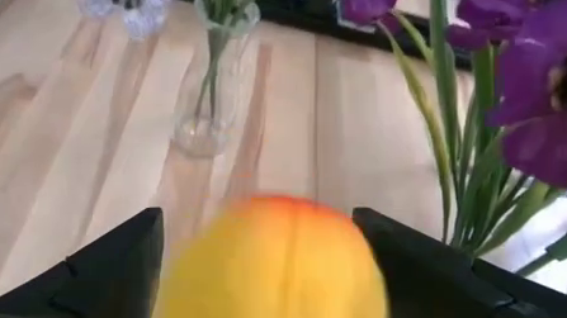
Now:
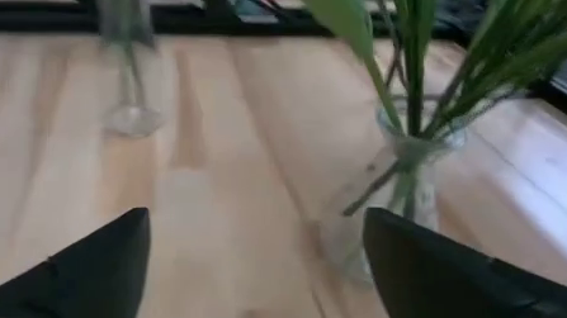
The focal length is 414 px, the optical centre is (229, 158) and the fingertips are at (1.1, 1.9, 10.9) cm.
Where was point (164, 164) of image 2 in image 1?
[216, 194]
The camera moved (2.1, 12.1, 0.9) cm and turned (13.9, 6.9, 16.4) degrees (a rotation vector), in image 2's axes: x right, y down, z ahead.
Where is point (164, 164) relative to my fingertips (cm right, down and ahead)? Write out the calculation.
In image 1: (216, 194)
Lens distortion: small
Without the rotation = (216, 194) rotated by (-13.9, -6.9, -16.4) degrees = (190, 309)
Disparity in y = 309 - 164 = 145 px
Pixels from centre = 309 - 158 = 151 px
Depth = (focal length · move down - pixels from centre · move ahead) / disparity = (414 · 12.1 - 151 · 0.9) / 145 = (5009.4 - 135.9) / 145 = 4873.5 / 145 = 33.6 cm
Right of the camera = (x - centre x) · depth / focal length = (164 - 229) · 33.6 / 414 = -5.3 cm
Down from the camera = (y - centre y) · depth / focal length = (164 - 158) · 33.6 / 414 = 0.5 cm
Offset = (right, down, depth) - fingertips = (-5.3, 0.5, 33.6) - (1.1, 1.9, 10.9) = (-6.4, -1.4, 22.7) cm
Between the fingers? no
